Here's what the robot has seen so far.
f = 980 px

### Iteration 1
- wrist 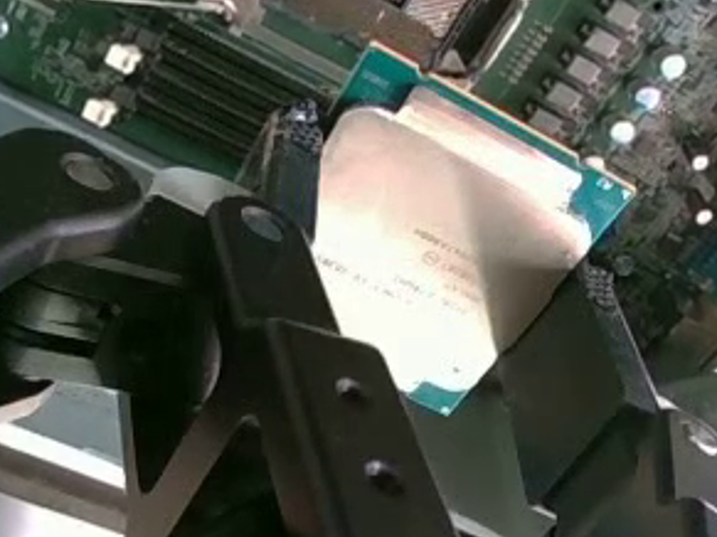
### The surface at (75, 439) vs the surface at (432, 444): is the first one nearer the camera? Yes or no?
yes


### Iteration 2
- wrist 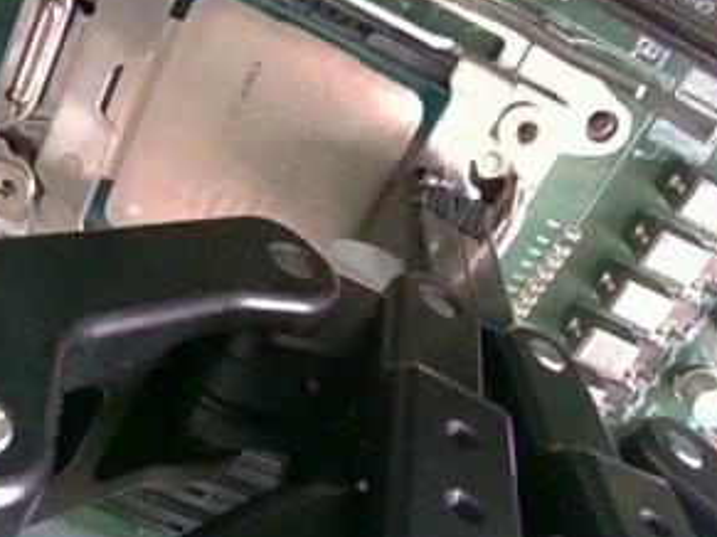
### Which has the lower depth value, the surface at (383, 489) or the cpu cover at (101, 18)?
Looking at the surface at (383, 489) and the cpu cover at (101, 18), the camera sits closer to the surface at (383, 489).

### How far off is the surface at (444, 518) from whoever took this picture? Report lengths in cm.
By my estimate, the surface at (444, 518) is 8.3 cm from the camera.

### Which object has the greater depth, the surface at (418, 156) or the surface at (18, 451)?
Of the pair the surface at (418, 156) and the surface at (18, 451), the one farther out is the surface at (418, 156).

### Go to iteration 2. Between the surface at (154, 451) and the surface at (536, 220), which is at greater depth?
Of the two, the surface at (154, 451) and the surface at (536, 220), the farther is the surface at (536, 220).


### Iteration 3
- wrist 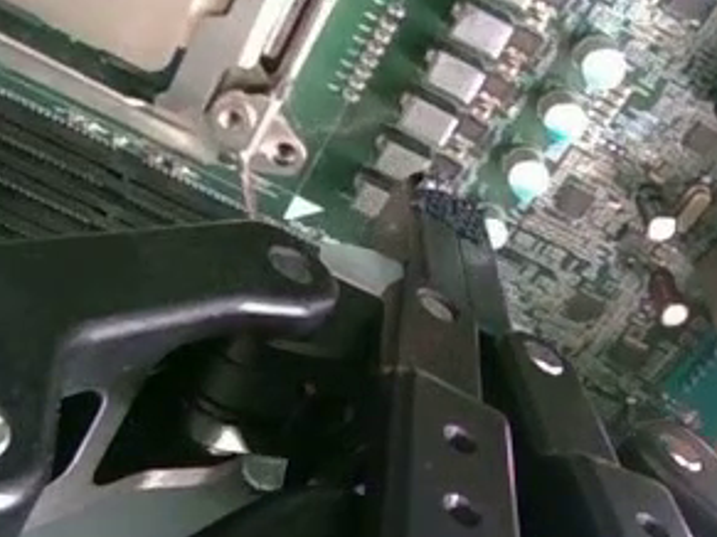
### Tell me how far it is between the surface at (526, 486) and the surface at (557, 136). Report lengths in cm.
A string stretched from the surface at (526, 486) to the surface at (557, 136) would measure 9.9 cm.

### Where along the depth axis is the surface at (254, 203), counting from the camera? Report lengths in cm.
Seen from the camera, the surface at (254, 203) lies at a depth of 21.1 cm.

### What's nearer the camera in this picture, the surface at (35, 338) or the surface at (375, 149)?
Between the surface at (35, 338) and the surface at (375, 149), the lens is nearest to the surface at (35, 338).

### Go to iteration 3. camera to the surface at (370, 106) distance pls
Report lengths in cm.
From the lens, the surface at (370, 106) is about 19.9 cm away.


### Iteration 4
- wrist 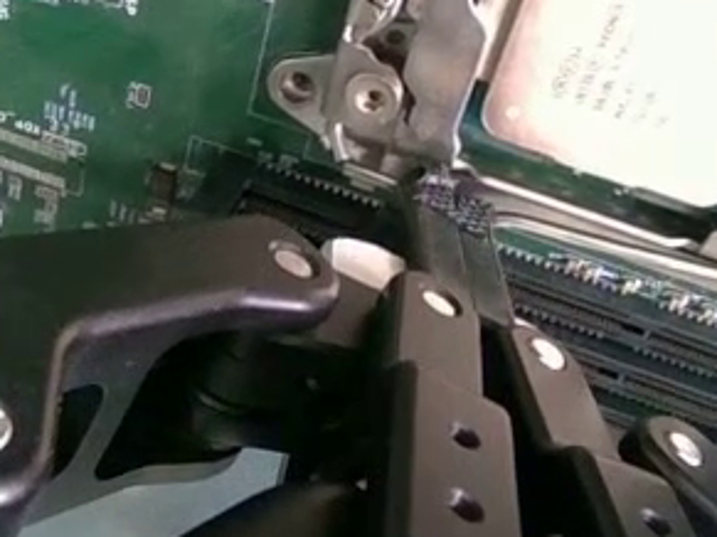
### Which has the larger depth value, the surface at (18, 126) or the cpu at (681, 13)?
Between the surface at (18, 126) and the cpu at (681, 13), the object deeper in the scene is the surface at (18, 126).

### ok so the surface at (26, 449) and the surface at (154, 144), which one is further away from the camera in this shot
For the surface at (26, 449) versus the surface at (154, 144), the deeper object is the surface at (154, 144).

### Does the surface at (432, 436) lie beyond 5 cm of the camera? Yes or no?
yes

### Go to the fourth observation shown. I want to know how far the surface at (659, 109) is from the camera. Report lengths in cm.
Measured from the camera, the surface at (659, 109) is 13.6 cm away.

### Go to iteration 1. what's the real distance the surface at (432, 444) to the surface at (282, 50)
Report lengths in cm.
The vector from the surface at (432, 444) to the surface at (282, 50) has a length of 13.2 cm.

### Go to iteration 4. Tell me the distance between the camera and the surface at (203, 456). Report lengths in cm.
The distance between the lens and the surface at (203, 456) is 12.0 cm.

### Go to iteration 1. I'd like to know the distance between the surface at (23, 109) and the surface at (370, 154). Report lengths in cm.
The segment joining the surface at (23, 109) and the surface at (370, 154) has a length of 20.7 cm.

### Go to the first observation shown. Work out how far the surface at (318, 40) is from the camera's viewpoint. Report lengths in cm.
The surface at (318, 40) sits 30.9 cm from the camera.

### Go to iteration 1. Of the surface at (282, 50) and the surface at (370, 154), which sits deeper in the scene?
Comparing how far the surface at (282, 50) and the surface at (370, 154) are from the camera, the farther is the surface at (282, 50).

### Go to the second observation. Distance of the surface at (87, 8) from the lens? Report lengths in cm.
The scene depth at the surface at (87, 8) is 14.6 cm.

